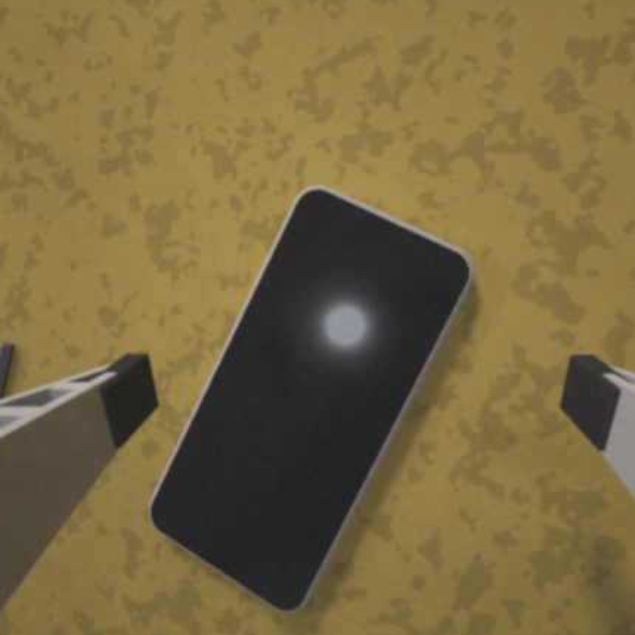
### depth of the phone @ 309,393
Its depth is about 13.2 centimeters.

### Which is farther out, the spot at pixel 95,139 or the spot at pixel 362,315?
The spot at pixel 95,139 is further away.

### For my depth test, please say which of the spot at pixel 436,386 and the spot at pixel 40,14 is the farther object.
My answer is the spot at pixel 40,14.

### The spot at pixel 59,551 is less than 30 centimeters from camera, true? Yes or no?
Yes

### What depth does the camera see the spot at pixel 183,468 at?
Estimated at 14.6 centimeters.

### How far back from the lens is the spot at pixel 296,55?
Estimated at 13.8 centimeters.

